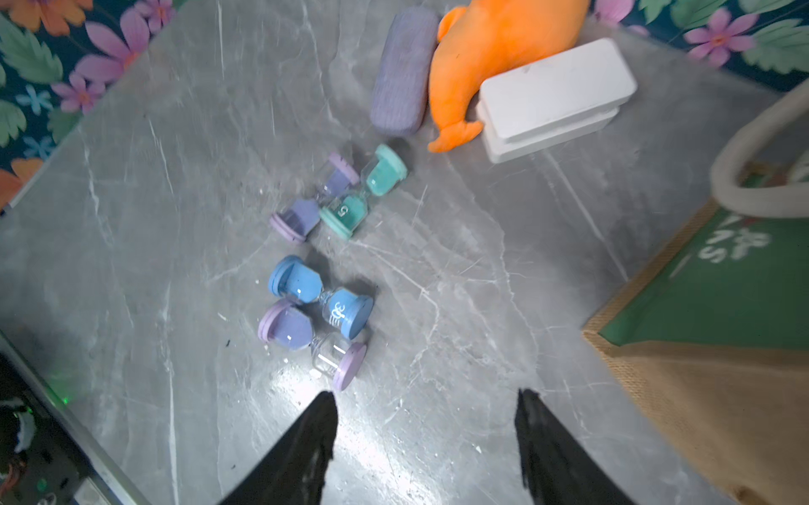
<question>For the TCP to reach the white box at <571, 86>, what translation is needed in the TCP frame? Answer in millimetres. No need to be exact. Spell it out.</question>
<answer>Right one hundred fifty millimetres; up ninety-five millimetres; forward two hundred fifty-six millimetres</answer>
